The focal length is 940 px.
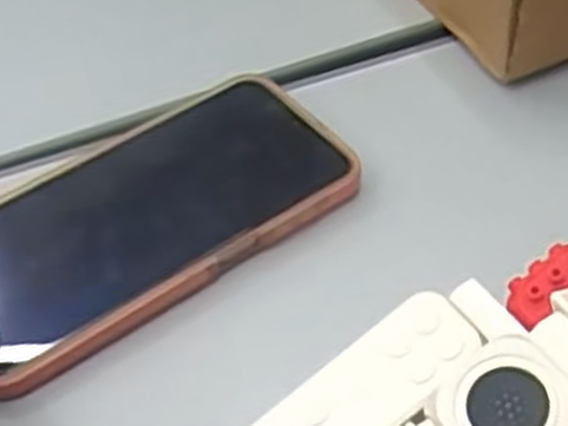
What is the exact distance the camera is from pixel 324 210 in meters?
0.376

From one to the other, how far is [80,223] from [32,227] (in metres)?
0.018

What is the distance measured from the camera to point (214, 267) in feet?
1.164

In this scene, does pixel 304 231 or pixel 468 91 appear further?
pixel 468 91

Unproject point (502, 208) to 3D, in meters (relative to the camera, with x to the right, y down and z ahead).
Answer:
(0.093, -0.002, 0.397)

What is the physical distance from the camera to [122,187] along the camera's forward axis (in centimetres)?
37.8

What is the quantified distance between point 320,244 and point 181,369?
0.075 meters

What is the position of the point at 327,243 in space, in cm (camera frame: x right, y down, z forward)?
(1.7, 1.2, 37.3)

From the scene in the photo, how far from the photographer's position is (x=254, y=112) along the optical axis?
403 millimetres

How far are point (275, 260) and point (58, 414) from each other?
99mm

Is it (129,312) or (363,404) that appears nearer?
(363,404)

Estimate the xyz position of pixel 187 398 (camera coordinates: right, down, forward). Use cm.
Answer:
(-3.5, 6.6, 33.6)

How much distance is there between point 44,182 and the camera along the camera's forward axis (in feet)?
1.277

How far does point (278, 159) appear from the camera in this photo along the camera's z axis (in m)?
0.382

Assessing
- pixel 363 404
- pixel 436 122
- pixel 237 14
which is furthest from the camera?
pixel 237 14

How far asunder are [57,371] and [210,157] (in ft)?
0.343

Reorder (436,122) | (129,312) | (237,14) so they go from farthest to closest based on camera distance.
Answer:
(237,14), (436,122), (129,312)

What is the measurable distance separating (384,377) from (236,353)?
10.0 centimetres

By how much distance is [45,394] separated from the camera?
0.330 m

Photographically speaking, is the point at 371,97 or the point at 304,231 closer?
the point at 304,231

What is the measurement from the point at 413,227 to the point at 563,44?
11.1 cm

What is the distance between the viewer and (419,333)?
0.262 meters

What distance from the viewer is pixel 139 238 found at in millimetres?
364
